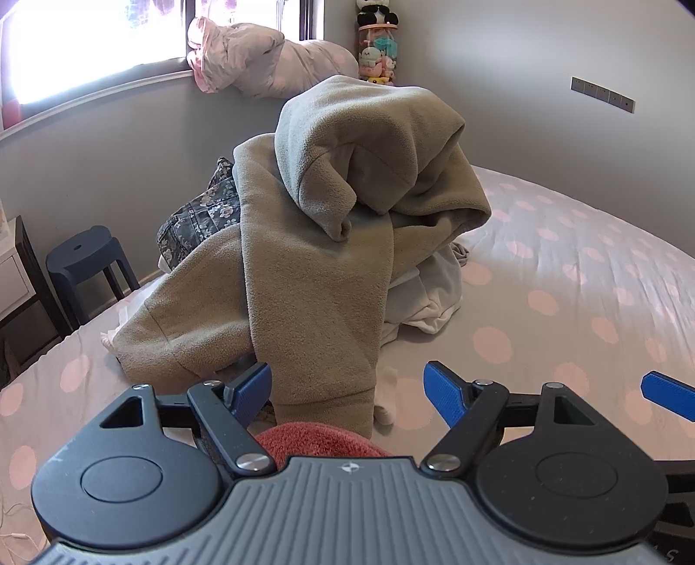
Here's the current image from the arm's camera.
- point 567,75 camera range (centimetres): 123
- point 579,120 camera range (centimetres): 134
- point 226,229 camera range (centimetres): 40
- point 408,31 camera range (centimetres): 154
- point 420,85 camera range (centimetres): 174
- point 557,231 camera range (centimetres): 77
